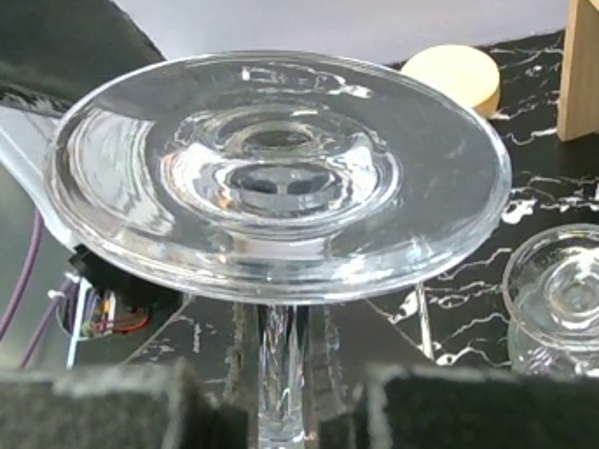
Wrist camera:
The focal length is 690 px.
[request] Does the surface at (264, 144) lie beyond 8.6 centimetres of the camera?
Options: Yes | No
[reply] Yes
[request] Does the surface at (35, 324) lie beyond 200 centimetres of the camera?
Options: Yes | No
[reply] No
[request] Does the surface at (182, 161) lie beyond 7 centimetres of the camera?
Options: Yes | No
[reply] Yes
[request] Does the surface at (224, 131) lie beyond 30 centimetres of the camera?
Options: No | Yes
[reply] No
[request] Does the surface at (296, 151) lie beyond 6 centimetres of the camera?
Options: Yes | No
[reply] Yes
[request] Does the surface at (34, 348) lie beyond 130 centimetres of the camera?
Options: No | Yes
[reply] No
